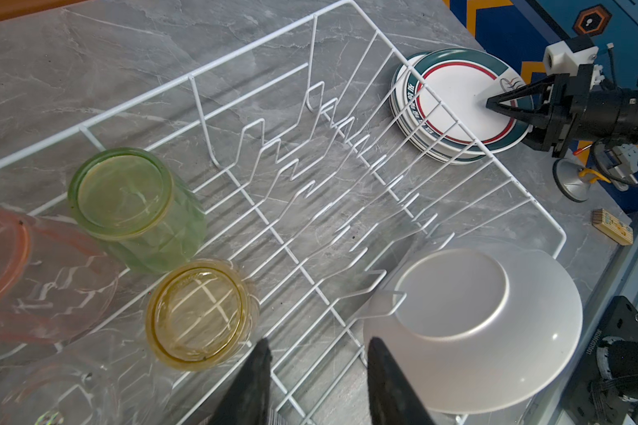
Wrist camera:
Input: Which of the gripper's sides, right or left, faces away from the pink tumbler from the wrist camera's view?
[A] left
[B] right
Output: [B]
Input: Suppose the right side of the image were blacked out. Would the pink tumbler be hidden?
[A] no
[B] yes
Output: [A]
